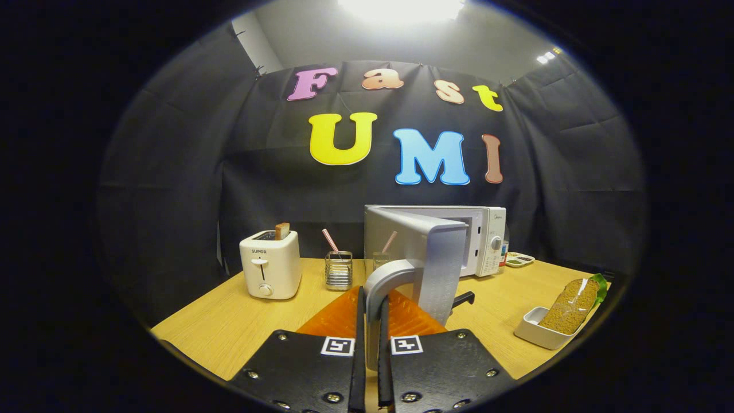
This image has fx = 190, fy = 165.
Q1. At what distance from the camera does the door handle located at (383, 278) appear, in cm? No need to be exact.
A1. about 13cm

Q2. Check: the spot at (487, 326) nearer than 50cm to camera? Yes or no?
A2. yes

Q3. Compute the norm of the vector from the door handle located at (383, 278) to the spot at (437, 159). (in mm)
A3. about 790mm

